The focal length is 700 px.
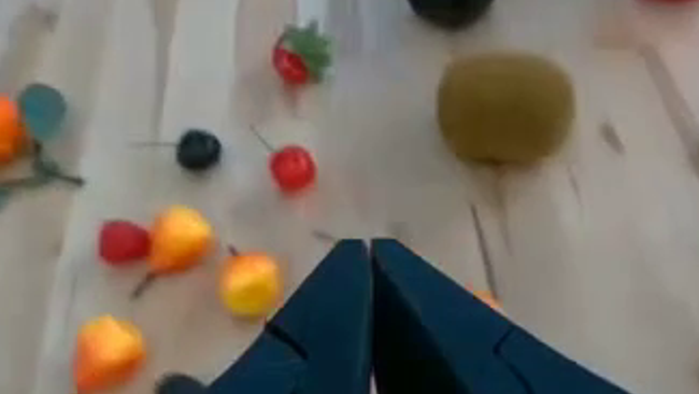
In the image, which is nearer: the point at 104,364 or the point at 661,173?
the point at 104,364

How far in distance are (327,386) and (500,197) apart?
321 mm

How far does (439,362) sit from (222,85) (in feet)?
1.285

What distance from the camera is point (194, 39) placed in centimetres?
46.8

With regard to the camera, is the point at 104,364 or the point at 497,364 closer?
the point at 497,364

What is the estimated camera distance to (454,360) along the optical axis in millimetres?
69

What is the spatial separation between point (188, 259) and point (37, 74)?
0.668 ft

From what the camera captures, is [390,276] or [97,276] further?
[97,276]

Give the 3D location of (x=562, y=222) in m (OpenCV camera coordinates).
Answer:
(0.107, 0.013, 0.363)

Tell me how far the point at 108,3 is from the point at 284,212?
241 millimetres

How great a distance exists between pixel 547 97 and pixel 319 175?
128 mm

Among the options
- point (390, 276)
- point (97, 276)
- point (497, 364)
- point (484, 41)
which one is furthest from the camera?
point (484, 41)

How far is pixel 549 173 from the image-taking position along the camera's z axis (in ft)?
1.248

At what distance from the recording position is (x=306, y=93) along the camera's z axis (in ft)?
1.407

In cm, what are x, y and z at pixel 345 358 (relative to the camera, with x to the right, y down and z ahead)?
(-0.1, 1.6, 6.9)

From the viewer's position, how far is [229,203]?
38.5 cm

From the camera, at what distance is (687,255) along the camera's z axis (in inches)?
13.63

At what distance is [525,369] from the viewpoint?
2.67 inches

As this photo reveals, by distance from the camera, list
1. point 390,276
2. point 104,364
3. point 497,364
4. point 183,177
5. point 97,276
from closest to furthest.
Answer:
point 497,364 → point 390,276 → point 104,364 → point 97,276 → point 183,177

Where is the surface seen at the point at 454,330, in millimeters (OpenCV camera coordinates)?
(11, 14, 76)

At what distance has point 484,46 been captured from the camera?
44.1 cm

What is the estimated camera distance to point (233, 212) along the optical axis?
382 millimetres

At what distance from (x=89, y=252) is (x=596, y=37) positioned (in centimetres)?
32.8
